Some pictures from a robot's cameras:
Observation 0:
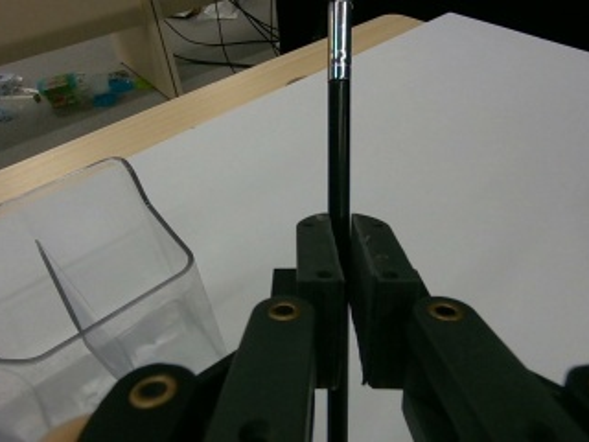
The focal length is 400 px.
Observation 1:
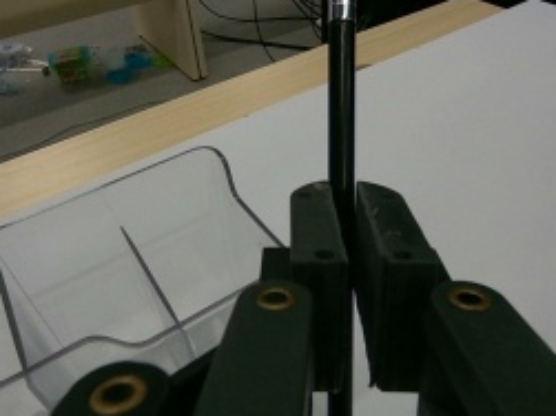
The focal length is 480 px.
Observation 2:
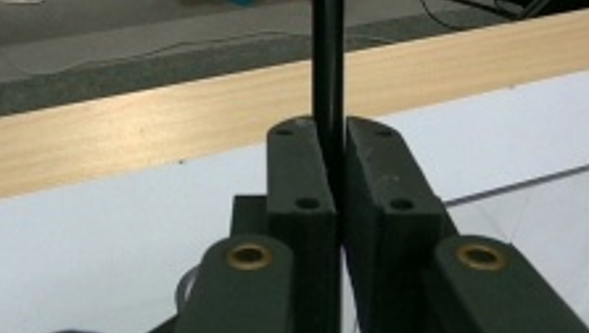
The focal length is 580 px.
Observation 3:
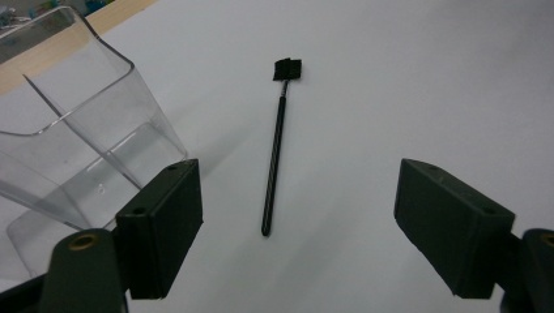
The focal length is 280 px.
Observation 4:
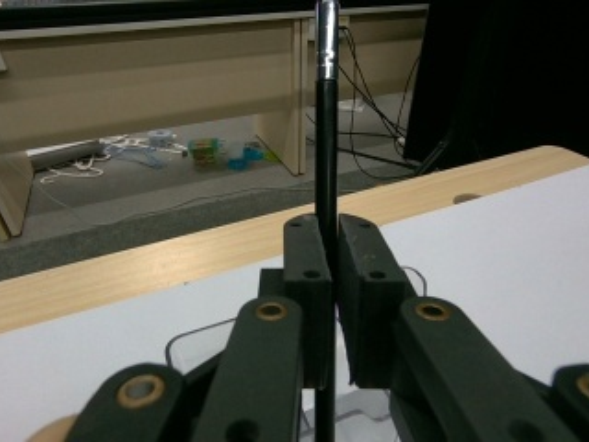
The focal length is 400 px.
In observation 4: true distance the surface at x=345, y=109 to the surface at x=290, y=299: 2496 mm
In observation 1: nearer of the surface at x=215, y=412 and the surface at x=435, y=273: The surface at x=215, y=412
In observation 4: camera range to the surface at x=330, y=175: 111 mm
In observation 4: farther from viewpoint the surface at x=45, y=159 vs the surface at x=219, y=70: The surface at x=45, y=159
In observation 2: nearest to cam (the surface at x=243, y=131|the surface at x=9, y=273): The surface at x=9, y=273
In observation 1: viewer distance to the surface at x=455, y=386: 62 mm
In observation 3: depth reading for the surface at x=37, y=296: 58 mm
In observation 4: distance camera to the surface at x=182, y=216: 1623 mm
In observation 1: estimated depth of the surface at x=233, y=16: 2158 mm
